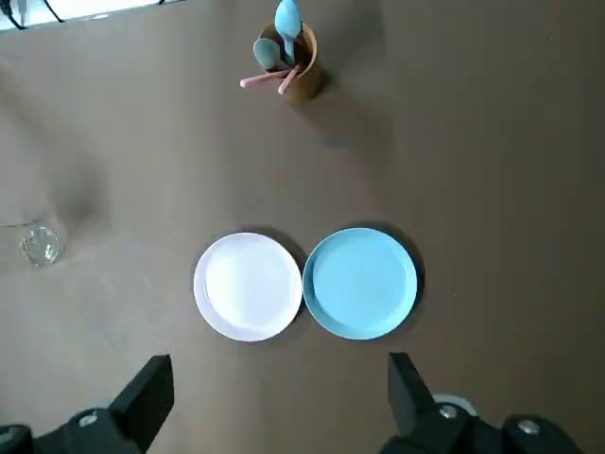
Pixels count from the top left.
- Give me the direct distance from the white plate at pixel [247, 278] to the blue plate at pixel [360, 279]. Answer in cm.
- 19.0 cm
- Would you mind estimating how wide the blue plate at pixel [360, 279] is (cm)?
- 18.3 cm
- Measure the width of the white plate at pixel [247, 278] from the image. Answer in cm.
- 18.4 cm
